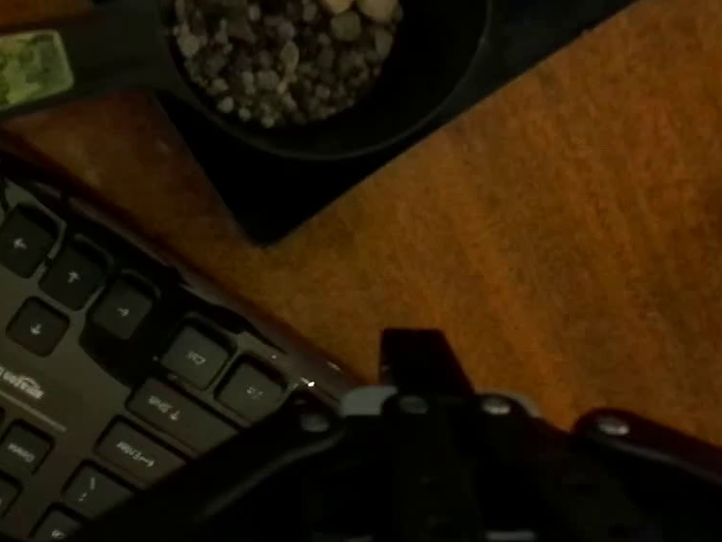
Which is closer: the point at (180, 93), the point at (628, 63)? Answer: the point at (180, 93)
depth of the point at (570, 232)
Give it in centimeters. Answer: 27.7 cm
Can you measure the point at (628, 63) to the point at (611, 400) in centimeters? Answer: 13.0 cm
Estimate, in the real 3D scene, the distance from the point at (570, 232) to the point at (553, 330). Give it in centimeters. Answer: 3.9 cm
